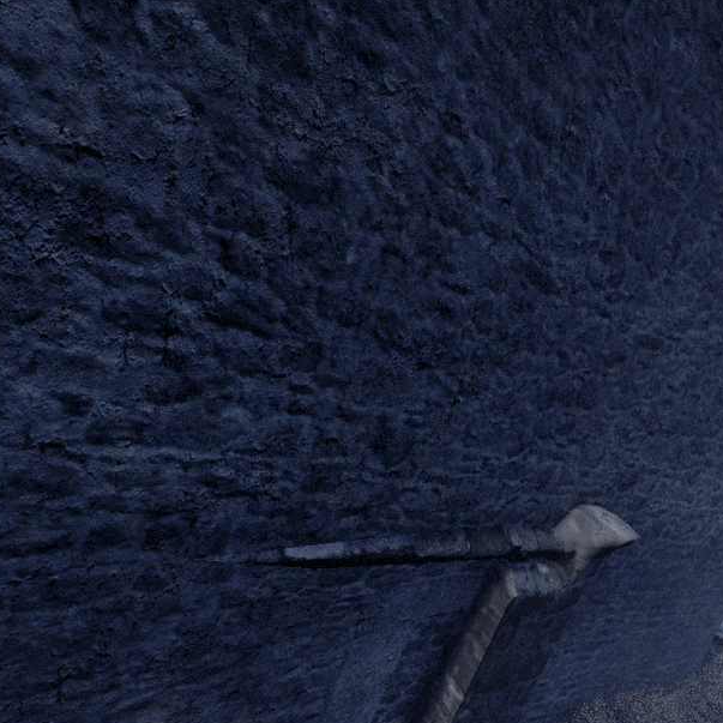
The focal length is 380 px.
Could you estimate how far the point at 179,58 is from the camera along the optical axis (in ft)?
4.53

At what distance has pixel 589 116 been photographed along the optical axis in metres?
2.54

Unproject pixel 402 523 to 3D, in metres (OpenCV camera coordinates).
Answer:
(0.30, 1.22, 2.91)

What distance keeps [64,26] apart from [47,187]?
0.50 meters

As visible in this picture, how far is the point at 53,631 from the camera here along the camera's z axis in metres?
1.82

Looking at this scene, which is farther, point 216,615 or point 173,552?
point 216,615

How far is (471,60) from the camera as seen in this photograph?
1982mm

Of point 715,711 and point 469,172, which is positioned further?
point 715,711

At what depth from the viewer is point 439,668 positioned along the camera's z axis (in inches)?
156

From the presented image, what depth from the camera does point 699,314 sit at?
3.97 metres

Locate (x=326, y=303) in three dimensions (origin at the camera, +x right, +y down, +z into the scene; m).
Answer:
(-0.18, -0.30, 2.00)

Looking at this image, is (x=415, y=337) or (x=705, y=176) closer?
(x=415, y=337)

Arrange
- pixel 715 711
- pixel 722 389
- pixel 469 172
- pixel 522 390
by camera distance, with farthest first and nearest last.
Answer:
pixel 715 711 > pixel 722 389 > pixel 522 390 > pixel 469 172

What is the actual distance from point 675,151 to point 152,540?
4580 mm

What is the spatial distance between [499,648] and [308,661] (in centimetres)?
197

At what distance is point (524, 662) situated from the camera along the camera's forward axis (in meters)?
3.96

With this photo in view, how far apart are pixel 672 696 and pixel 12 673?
9.57 meters

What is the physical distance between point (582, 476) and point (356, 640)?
104 inches

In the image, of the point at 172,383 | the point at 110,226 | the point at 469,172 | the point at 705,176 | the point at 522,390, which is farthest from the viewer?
the point at 705,176

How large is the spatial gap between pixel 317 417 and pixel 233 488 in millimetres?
584

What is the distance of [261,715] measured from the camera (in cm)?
279

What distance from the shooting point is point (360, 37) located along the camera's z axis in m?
1.67

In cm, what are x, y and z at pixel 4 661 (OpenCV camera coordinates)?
(-165, 138, 175)
